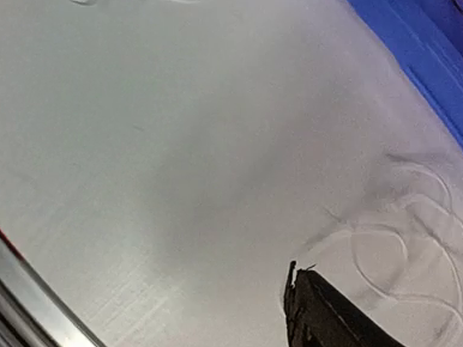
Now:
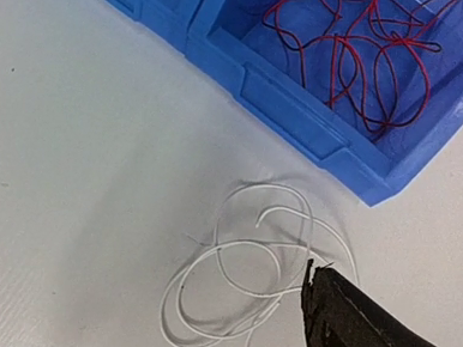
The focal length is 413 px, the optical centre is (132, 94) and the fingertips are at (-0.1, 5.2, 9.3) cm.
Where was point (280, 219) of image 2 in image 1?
[419, 209]
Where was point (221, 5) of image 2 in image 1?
out of view
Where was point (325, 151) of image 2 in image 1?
out of view
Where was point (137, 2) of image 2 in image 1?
out of view
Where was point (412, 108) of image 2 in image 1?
out of view
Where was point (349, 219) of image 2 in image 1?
out of view
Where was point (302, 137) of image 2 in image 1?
[461, 123]
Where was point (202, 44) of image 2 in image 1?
[377, 2]
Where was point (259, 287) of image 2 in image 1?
[381, 278]
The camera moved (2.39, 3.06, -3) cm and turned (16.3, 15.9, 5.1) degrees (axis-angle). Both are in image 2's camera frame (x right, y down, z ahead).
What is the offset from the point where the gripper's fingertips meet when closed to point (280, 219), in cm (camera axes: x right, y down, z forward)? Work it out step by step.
Match in image 1: (419, 209)
Lens distortion: significant, but it mostly cancels in the depth
Corrected for the turn = (419, 209) rotated by (-16.3, -15.9, -5.1) degrees = (307, 300)
Shift in y = 300 - 219 = 81 px
Pixels from centre = 300 - 94 = 206 px
Depth = (focal length * move down - pixels from centre * move ahead) / shift = (413 * 3.06 - 206 * (-3)) / 81 = (1263.78 - (-618)) / 81 = 1881.78 / 81 = 23.2 cm
Right of the camera: about 9.0 cm
Down from the camera: about 7.6 cm
From the fingertips = (right, down, depth) - fingertips = (9.0, 7.6, 23.2) - (-0.1, 5.2, 9.3) = (9.1, 2.4, 13.9) cm
Would the fingertips close on that exact spot? no
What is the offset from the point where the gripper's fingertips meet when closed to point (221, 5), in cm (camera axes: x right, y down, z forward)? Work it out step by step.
Match in image 1: out of view, so can't triangulate
Estimated depth: about 21.9 cm
Right of the camera: about 4.9 cm
Down from the camera: about -4.9 cm
From the fingertips = (right, down, depth) - fingertips = (4.9, -4.9, 21.9) - (-0.1, 5.2, 9.3) = (5.0, -10.1, 12.6) cm
Would the fingertips close on that exact spot? no
